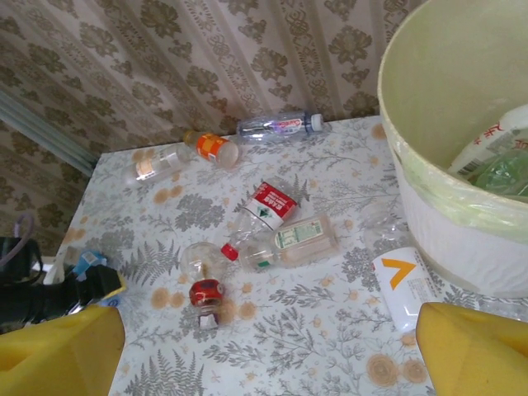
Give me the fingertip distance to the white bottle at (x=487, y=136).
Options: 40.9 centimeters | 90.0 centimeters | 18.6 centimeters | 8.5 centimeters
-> 40.9 centimeters
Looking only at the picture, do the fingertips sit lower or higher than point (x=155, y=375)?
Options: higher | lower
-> higher
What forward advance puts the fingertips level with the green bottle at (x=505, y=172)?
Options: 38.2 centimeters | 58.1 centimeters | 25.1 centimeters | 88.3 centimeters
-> 25.1 centimeters
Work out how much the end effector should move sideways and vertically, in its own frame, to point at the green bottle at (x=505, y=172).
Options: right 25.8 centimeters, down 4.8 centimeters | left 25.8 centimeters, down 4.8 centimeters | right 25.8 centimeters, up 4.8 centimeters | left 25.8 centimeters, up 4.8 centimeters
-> right 25.8 centimeters, down 4.8 centimeters
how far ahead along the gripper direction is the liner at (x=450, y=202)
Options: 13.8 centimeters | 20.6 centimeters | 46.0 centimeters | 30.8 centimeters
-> 13.8 centimeters
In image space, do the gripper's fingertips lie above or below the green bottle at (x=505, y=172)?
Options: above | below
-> below
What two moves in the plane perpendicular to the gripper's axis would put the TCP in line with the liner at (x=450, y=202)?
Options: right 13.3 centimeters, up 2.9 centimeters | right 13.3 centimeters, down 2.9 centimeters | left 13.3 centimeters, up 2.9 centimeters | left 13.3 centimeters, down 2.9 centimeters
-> right 13.3 centimeters, down 2.9 centimeters
